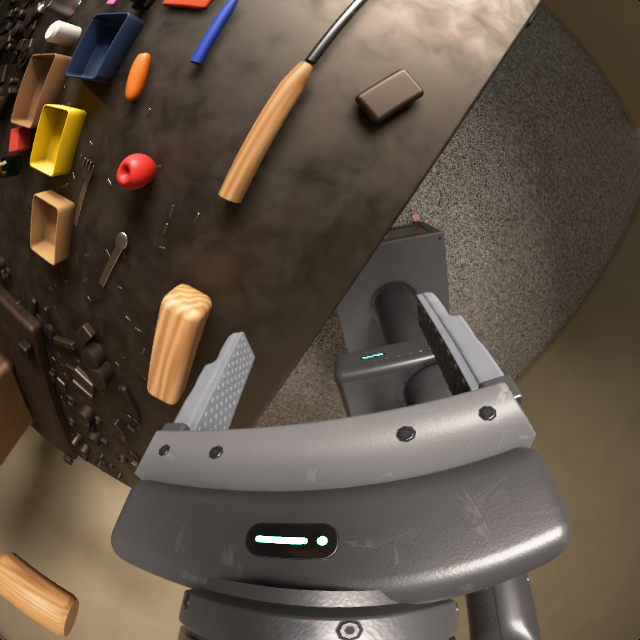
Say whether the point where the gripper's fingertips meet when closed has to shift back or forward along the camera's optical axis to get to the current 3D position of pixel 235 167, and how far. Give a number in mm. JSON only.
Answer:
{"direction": "forward", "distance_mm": 155}

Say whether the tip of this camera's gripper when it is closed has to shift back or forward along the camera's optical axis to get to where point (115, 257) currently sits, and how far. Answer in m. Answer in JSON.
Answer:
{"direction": "forward", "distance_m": 0.247}

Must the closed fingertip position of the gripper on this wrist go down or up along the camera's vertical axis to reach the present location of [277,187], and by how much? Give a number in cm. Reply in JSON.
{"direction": "up", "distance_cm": 19.3}

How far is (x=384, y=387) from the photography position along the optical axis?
1.866ft

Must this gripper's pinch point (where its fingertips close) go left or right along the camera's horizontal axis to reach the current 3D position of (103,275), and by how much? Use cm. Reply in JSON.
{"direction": "left", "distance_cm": 43.8}

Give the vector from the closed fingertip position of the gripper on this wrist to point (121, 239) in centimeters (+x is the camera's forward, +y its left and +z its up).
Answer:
(22.3, 35.6, 14.7)

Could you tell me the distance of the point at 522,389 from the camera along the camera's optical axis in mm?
1524

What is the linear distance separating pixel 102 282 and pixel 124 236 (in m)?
0.132

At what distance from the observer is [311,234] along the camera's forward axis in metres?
0.387

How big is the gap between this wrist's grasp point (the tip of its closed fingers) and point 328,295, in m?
0.284

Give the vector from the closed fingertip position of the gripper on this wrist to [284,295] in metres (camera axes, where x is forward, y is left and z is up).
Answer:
(0.283, 0.063, 0.044)

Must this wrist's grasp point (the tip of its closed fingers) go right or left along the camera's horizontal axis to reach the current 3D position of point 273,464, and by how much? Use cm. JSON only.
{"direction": "left", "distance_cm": 1.7}

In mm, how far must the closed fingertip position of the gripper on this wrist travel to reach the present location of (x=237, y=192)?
275

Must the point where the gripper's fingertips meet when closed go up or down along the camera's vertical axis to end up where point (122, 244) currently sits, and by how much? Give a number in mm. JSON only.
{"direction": "up", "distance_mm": 139}

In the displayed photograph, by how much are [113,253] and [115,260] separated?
0.014m

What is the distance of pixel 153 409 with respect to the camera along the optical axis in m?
0.614

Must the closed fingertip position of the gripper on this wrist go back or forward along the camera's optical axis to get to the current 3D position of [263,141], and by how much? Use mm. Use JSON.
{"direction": "forward", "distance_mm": 140}

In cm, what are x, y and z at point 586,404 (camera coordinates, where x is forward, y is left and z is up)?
(99.9, -157.3, -49.9)

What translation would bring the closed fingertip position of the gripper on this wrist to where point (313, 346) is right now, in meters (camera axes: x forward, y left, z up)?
(1.366, 0.042, -0.144)
